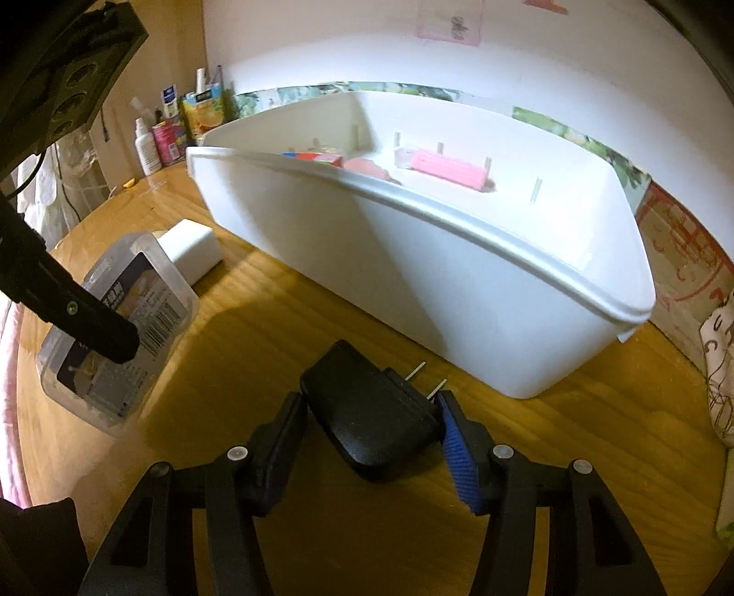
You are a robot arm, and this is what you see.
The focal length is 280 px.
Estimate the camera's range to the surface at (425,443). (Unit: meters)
0.095 m
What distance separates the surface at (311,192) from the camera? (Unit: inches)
4.3 in
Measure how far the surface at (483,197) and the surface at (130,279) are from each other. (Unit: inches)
11.5 in
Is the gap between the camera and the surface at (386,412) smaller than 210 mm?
yep
